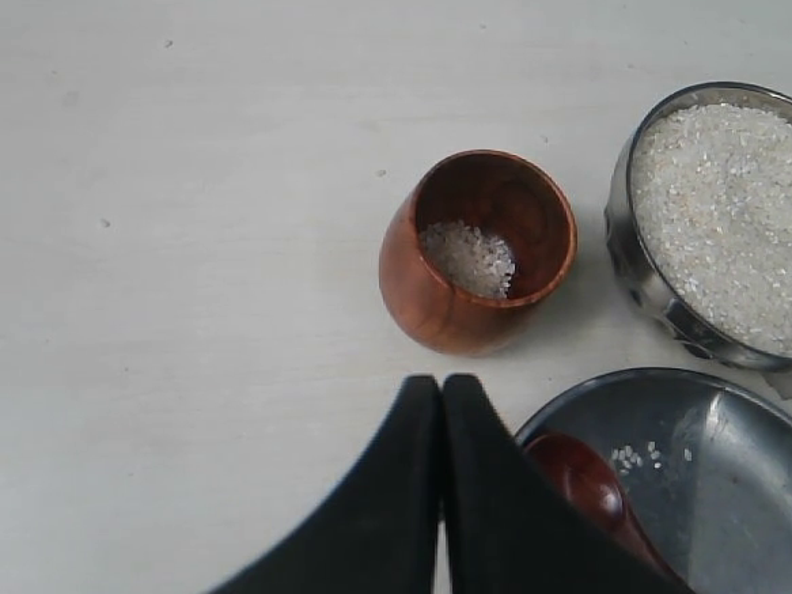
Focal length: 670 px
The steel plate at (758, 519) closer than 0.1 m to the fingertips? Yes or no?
no
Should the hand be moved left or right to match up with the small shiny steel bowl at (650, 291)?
To center on the small shiny steel bowl at (650, 291), the arm must translate right.
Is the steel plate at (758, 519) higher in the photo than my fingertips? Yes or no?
No.
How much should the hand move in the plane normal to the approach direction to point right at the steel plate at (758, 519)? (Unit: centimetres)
In the end effector's frame, pointing the fingers straight at the steel plate at (758, 519) calls for a shift of 15 cm right and 15 cm down.
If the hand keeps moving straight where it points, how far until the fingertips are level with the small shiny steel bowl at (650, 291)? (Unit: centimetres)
For the fingertips to be even with the small shiny steel bowl at (650, 291), the arm must advance 16 cm.
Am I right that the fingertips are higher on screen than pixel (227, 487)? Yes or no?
Yes.
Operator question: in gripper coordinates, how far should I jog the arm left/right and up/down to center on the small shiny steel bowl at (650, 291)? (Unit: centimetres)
To line the gripper up with the small shiny steel bowl at (650, 291) in its own frame, it should move 9 cm right and 4 cm down.
